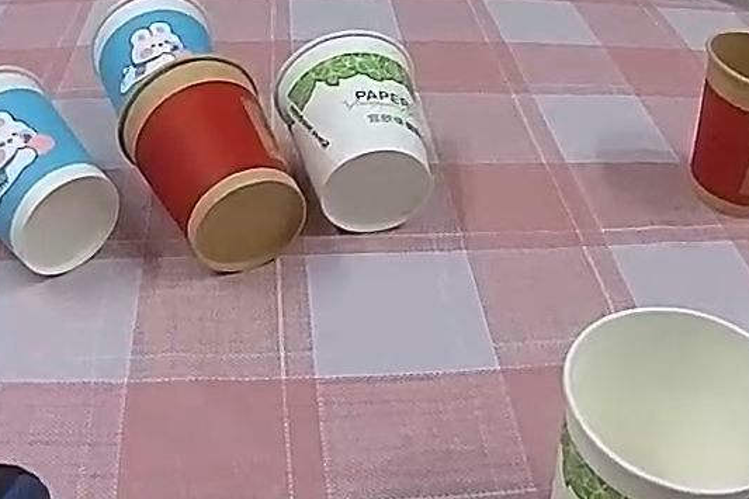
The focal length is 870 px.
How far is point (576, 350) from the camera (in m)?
0.258
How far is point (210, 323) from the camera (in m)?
0.369
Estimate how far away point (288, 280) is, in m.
0.397
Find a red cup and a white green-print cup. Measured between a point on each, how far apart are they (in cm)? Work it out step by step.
Red cup: pixel (194, 130), depth ≈ 38.3 cm
White green-print cup: pixel (350, 104), depth ≈ 41.3 cm
Gap in the image plane ≈ 7.1 cm
Depth gap = 41.3 - 38.3 = 3.0 cm
Straight-line distance = √(gap in the image plane² + depth gap²) = √(7.1² + 3.0²) = 7.7 cm
